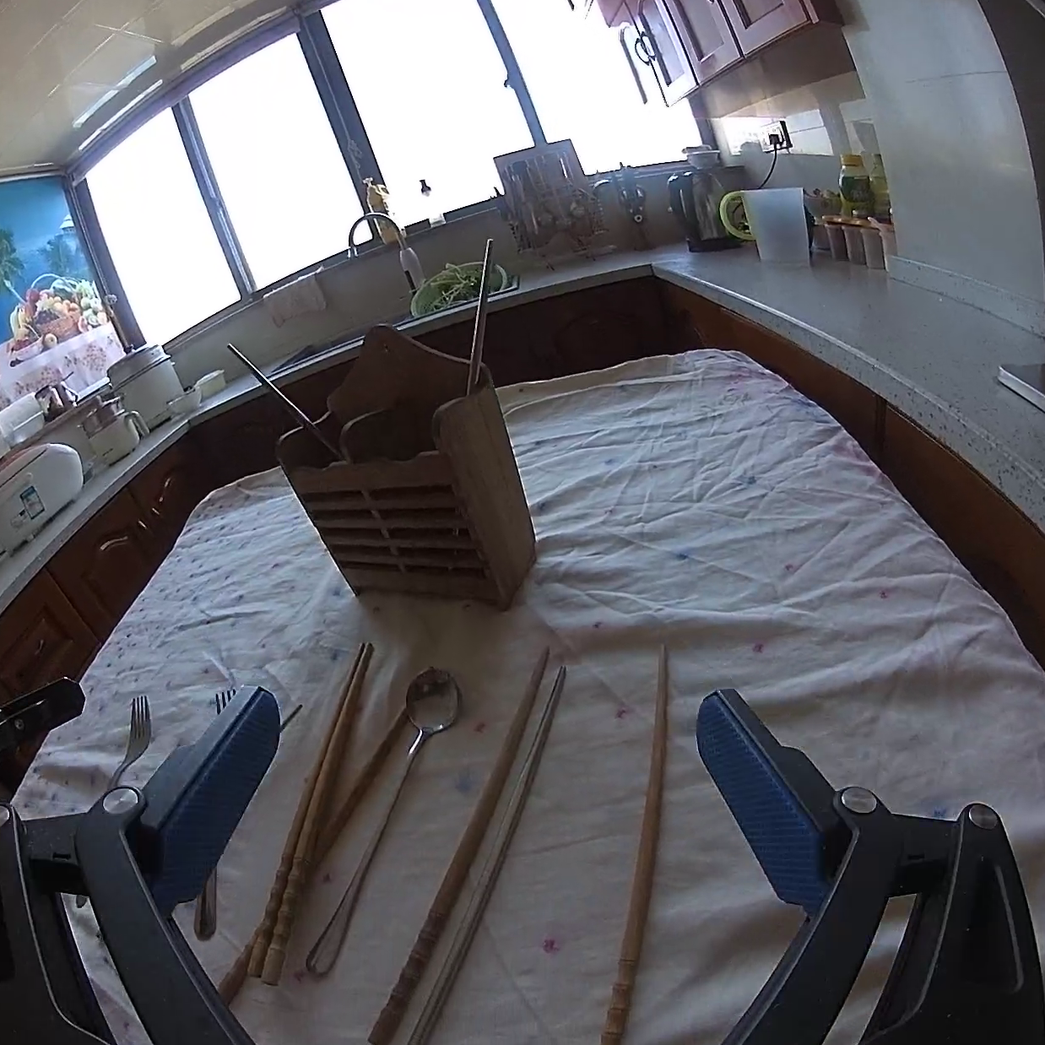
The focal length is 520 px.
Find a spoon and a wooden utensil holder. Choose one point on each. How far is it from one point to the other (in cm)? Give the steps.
Spoon: at (433, 695), depth ≈ 27.6 cm
Wooden utensil holder: at (424, 509), depth ≈ 32.1 cm
Gap in the image plane ≈ 10.5 cm
Depth gap = 32.1 − 27.6 = 4.5 cm
Distance = √(gap in the image plane² + depth gap²) = √(10.5² + 4.5²) = 11.4 cm
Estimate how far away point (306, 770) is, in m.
0.274
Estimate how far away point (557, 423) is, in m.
0.559
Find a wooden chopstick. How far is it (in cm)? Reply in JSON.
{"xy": [658, 722], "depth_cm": 23.4}
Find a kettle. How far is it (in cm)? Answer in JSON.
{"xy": [695, 193], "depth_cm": 103.0}
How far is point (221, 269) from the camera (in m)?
1.818
